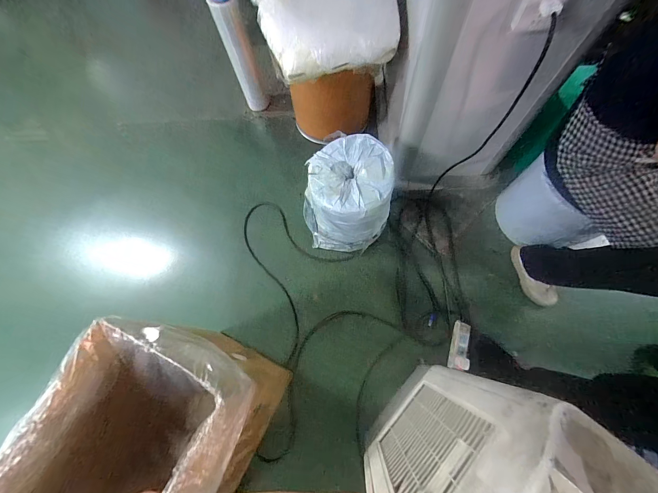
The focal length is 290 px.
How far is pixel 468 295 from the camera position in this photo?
4.272 feet

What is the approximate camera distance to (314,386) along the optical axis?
1204 mm

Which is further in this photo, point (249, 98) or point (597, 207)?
point (249, 98)

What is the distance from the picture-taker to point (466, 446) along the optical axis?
0.461m

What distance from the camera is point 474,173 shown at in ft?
4.617

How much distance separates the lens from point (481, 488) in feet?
1.156

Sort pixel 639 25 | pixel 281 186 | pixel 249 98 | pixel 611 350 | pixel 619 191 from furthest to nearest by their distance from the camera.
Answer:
pixel 249 98, pixel 281 186, pixel 611 350, pixel 619 191, pixel 639 25

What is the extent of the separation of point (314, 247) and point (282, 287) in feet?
0.784

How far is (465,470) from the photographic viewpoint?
418mm

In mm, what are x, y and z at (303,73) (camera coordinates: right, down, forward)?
(-94, -635, 1074)

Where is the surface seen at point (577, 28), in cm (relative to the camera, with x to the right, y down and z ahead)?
(61.1, -53.6, 72.0)

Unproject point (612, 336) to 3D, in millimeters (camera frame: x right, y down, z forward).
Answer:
(1034, 328, 1069)

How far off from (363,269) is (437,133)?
63.8 cm

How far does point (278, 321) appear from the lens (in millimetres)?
1283

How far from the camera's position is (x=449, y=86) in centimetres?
92.9

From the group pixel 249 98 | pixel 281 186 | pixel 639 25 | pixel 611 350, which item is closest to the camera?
pixel 639 25

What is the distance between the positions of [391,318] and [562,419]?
959 millimetres

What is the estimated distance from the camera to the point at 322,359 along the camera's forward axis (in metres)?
1.248

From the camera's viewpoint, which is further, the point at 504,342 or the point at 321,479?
the point at 504,342

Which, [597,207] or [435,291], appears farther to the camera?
[435,291]

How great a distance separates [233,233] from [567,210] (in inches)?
85.33

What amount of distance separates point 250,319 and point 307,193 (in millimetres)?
615

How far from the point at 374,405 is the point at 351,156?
3.227 ft
